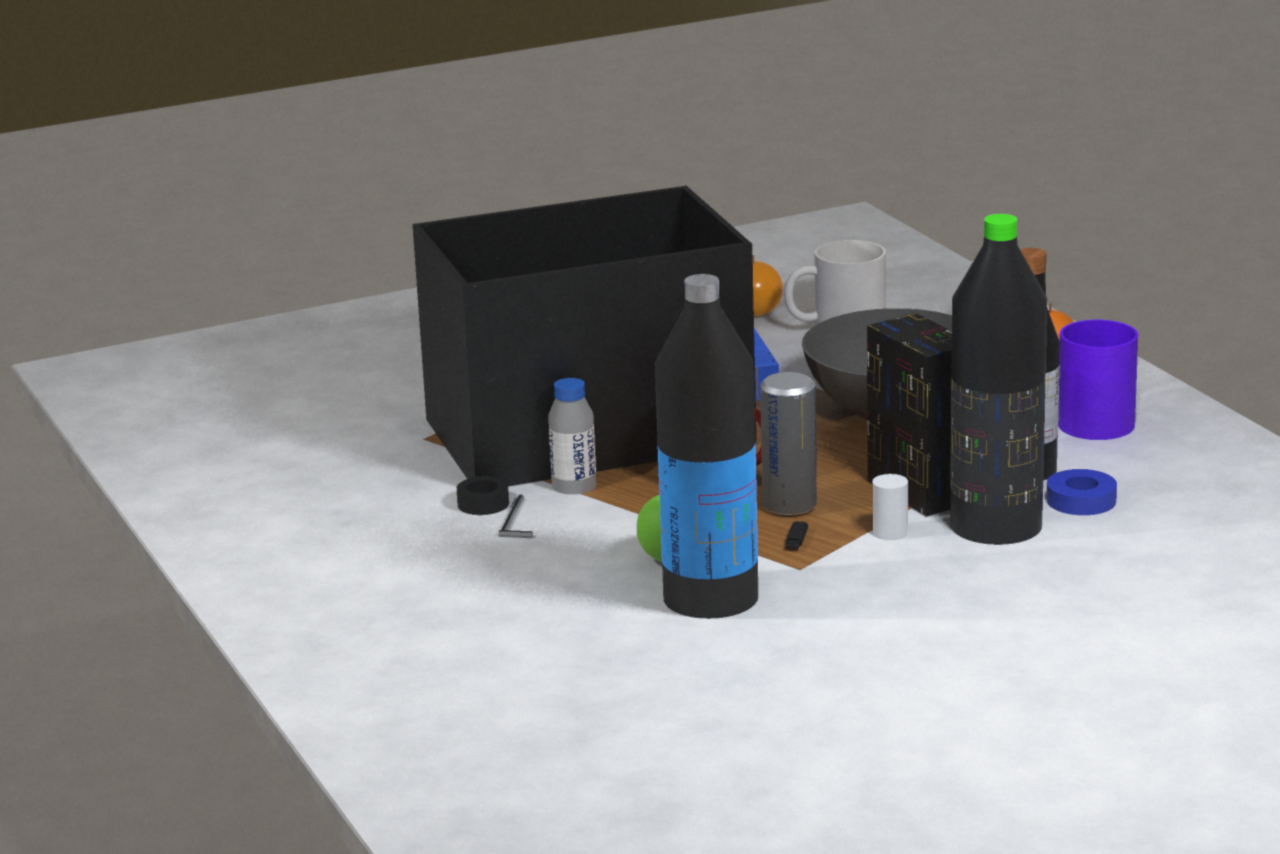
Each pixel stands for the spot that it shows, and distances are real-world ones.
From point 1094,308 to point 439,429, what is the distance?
9.893 ft

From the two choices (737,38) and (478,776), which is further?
(737,38)

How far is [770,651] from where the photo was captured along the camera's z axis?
2.542 metres

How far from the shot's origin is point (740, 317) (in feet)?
9.515

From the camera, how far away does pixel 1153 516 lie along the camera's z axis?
2.769m

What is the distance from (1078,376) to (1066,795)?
72.1cm

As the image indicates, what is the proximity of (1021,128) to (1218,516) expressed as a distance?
13.862 ft

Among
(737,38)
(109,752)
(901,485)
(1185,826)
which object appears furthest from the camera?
(737,38)

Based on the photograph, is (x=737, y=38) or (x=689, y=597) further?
(x=737, y=38)

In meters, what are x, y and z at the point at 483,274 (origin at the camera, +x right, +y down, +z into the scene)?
(-0.164, -0.160, 3.005)

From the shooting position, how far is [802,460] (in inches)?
109.14

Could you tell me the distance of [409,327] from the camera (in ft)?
10.845

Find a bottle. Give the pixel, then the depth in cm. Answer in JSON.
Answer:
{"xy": [707, 461], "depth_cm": 254.3}

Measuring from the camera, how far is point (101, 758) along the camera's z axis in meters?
4.245

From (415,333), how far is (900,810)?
1.178 metres

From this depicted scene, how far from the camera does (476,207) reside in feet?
21.332

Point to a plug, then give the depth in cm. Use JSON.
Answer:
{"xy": [796, 535], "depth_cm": 273.7}

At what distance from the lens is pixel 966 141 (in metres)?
6.819

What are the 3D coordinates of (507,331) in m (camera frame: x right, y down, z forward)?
(-0.130, -0.094, 2.824)
